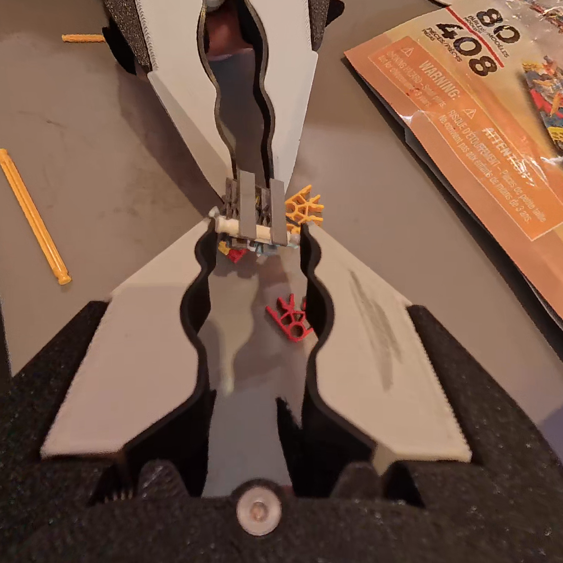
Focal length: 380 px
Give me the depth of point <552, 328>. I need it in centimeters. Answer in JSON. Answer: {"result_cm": 21.2}
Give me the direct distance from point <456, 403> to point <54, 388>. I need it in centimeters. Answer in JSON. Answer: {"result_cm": 7.5}
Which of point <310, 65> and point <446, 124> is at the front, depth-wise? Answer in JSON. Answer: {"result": "point <310, 65>"}
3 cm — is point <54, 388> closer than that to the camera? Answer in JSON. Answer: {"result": false}
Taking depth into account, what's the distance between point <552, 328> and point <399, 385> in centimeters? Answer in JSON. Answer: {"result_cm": 18.1}
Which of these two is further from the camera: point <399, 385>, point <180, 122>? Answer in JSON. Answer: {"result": "point <180, 122>"}
